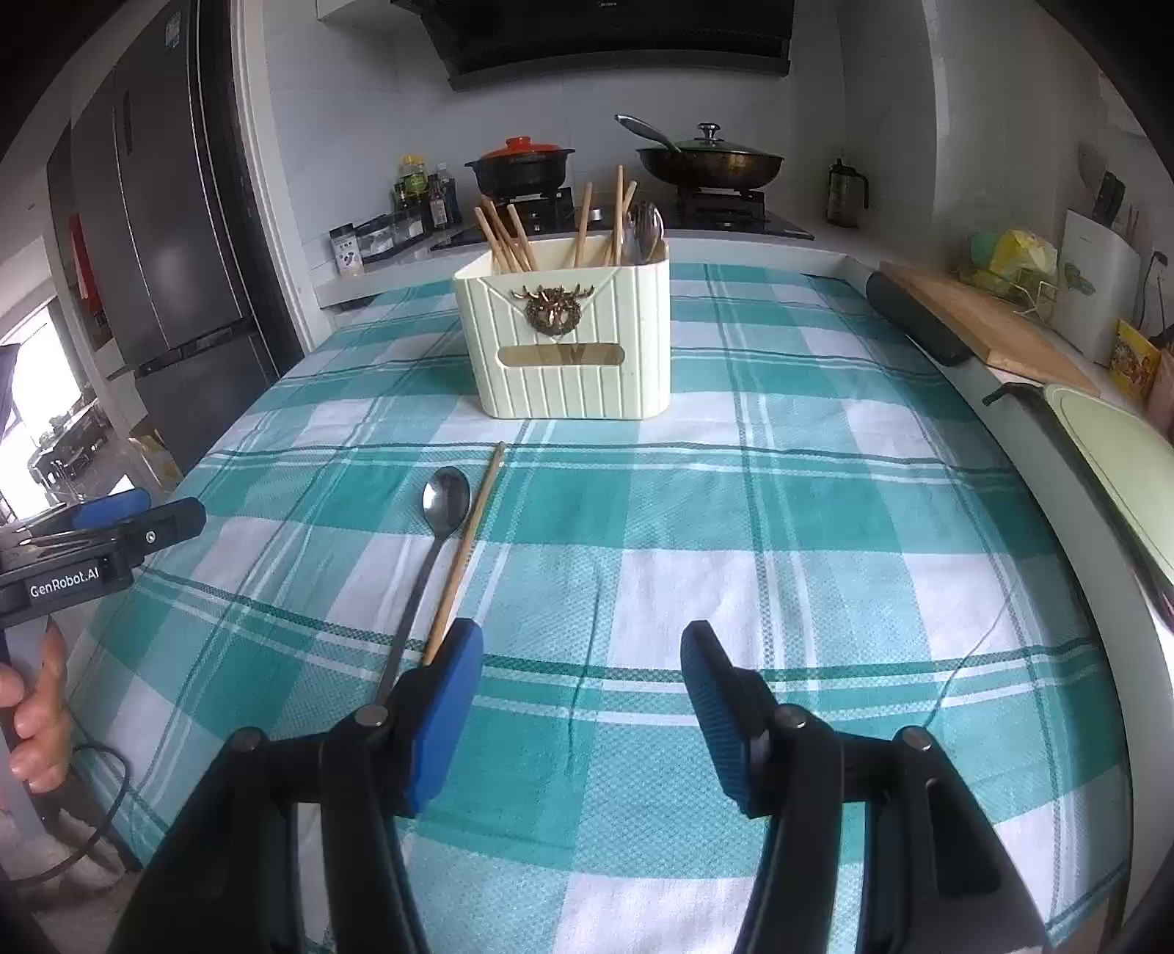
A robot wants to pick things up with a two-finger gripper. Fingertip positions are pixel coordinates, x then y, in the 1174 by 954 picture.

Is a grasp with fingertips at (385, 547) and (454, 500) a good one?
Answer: No

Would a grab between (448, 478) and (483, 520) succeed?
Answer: Yes

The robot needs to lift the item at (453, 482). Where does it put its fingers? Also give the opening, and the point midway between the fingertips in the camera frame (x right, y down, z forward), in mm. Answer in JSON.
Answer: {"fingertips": [[410, 493], [503, 510]], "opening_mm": 76, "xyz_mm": [-84, -4, 293]}

